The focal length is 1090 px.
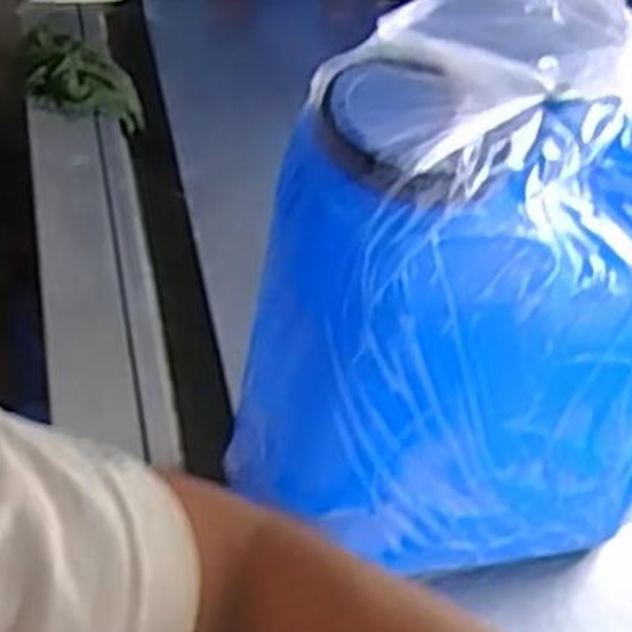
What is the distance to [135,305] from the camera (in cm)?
119.1

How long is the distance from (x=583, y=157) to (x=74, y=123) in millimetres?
804

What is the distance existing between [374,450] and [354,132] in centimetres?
22.4

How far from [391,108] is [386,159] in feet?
0.194

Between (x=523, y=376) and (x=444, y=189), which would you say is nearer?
(x=444, y=189)

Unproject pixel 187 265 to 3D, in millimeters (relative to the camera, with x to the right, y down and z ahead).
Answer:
(-163, -65, 1380)

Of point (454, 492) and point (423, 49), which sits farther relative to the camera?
point (454, 492)

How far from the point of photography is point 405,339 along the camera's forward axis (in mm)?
671

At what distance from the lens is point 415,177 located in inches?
24.23

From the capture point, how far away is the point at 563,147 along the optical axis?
65.6 centimetres

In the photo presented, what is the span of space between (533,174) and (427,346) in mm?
121

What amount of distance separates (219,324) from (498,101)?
24.24 inches

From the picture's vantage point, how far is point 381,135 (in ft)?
2.076

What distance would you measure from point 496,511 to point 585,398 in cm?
12.4

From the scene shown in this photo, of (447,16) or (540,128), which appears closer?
(540,128)

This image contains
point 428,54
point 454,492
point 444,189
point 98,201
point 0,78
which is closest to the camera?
point 444,189

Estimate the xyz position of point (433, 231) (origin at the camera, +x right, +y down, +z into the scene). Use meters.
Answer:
(0.067, -0.049, 0.631)

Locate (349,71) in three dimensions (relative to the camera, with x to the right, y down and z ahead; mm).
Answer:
(21, -153, 678)

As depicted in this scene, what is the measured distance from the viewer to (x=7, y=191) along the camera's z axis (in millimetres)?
1703

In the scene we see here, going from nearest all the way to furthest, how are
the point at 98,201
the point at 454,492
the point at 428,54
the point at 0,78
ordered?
1. the point at 428,54
2. the point at 454,492
3. the point at 98,201
4. the point at 0,78

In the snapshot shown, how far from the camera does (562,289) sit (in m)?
0.690

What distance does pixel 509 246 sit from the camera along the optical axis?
65.6cm

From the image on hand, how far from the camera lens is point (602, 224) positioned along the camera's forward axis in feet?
2.222
